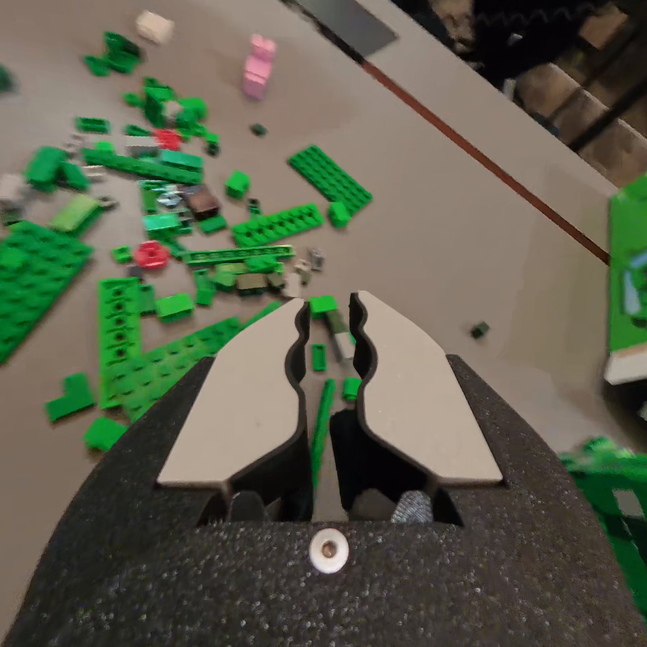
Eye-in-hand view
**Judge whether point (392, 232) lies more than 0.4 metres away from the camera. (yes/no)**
No

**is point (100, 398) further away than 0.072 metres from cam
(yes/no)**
Yes

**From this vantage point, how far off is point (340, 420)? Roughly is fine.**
Around 0.18 metres.

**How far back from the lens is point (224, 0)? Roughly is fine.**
Somewhere near 0.31 metres.

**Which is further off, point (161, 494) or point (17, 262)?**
I'd go with point (17, 262).

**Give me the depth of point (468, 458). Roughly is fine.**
It's about 0.07 metres away.

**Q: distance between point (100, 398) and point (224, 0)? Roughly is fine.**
Somewhere around 0.37 metres.

